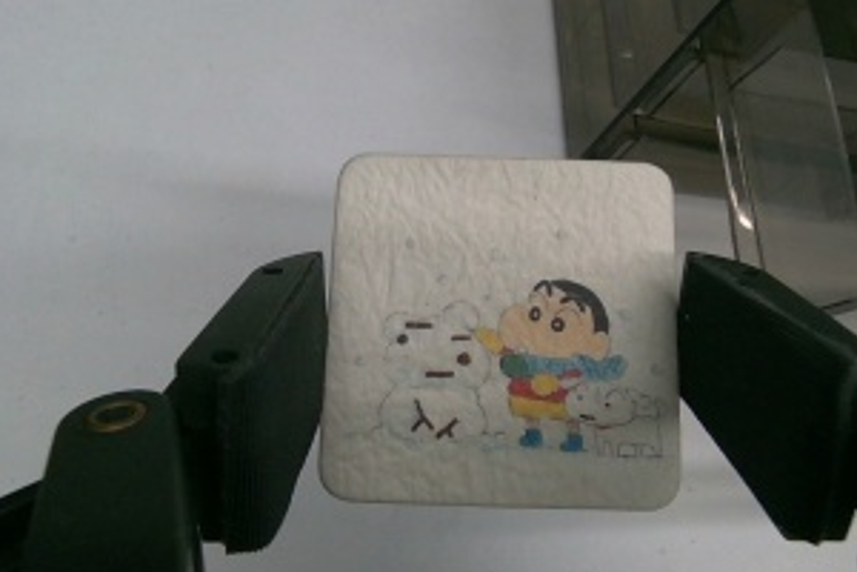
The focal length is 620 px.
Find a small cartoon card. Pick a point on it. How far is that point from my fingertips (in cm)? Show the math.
Where the fingertips would meet: at (515, 303), depth ≈ 11.2 cm
Small cartoon card: at (504, 373), depth ≈ 9.0 cm
Ahead = object depth - fingertip depth = 9.0 - 11.2 = -2.2 cm
Right of the fingertips ≈ -0.4 cm
Down from the fingertips ≈ 1.0 cm
Straight-line distance = √(ahead² + right² + down²) = √((-2.2)² + (-0.4)² + 1.0²) = 2.4 cm
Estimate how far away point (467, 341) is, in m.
0.09
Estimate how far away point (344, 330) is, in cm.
9.2
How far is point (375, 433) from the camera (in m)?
0.09
